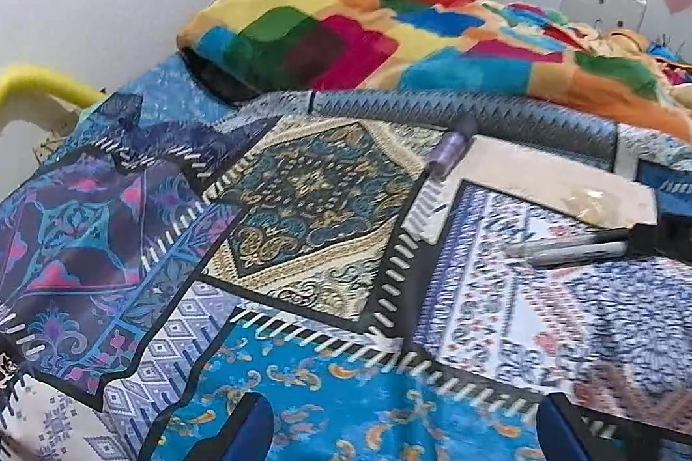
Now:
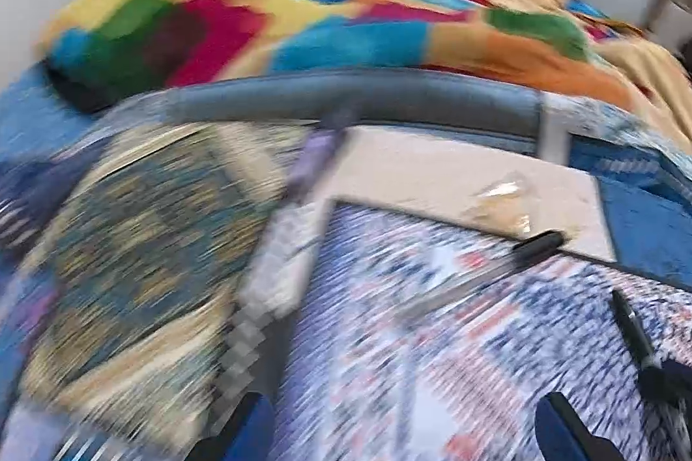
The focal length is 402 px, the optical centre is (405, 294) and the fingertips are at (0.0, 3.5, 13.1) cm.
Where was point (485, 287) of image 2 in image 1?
[566, 249]
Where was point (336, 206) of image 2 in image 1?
[464, 184]
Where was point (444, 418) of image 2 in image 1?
[534, 322]
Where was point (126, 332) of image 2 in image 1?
[302, 245]
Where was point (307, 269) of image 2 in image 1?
[444, 221]
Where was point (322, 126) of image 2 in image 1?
[450, 132]
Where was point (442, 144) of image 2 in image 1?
[540, 155]
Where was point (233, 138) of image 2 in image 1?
[379, 132]
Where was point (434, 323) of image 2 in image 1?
[530, 265]
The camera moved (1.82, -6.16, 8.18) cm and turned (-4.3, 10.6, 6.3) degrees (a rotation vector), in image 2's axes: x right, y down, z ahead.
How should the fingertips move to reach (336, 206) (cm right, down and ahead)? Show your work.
Match in image 1: (464, 184)
Lens distortion: small
Corrected for the turn = (464, 184) rotated by (4.3, -10.6, -6.3) degrees = (376, 150)
Parallax in y = 150 - 206 = -56 px
Pixels from centre = 150 - 294 = -144 px
Depth = (focal length × move down - pixels from centre × move ahead) / parallax = (402 × (-6.16) - (-144) × 8.18) / (-56) = (-2476.32 - (-1177.92)) / (-56) = -1298.4 / (-56) = 23.2 cm
Right of the camera ≈ -4.1 cm
Down from the camera ≈ -5.2 cm
Offset = (right, down, depth) - fingertips = (-4.1, -5.2, 23.2) - (0.0, 3.5, 13.1) = (-4.1, -8.7, 10.1) cm
Between the fingers? no
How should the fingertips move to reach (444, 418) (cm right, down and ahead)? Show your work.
Match in image 1: (534, 322)
Lens distortion: small
Corrected for the turn = (534, 322) rotated by (4.3, -10.6, -6.3) degrees = (456, 282)
Parallax in y = 282 - 418 = -136 px
Pixels from centre = 282 - 294 = -12 px
Depth = (focal length × move down - pixels from centre × move ahead) / parallax = (402 × (-6.16) - (-12) × 8.18) / (-136) = (-2476.32 - (-98.16)) / (-136) = -2378.16 / (-136) = 17.5 cm
Right of the camera ≈ 1.8 cm
Down from the camera ≈ 5.6 cm
Offset = (right, down, depth) - fingertips = (1.8, 5.6, 17.5) - (0.0, 3.5, 13.1) = (1.8, 2.1, 4.4) cm
Between the fingers? no
